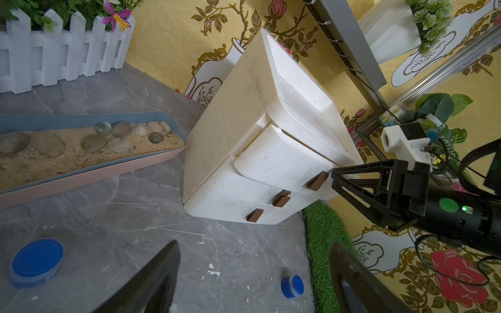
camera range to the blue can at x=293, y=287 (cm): 35
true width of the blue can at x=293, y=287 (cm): 4
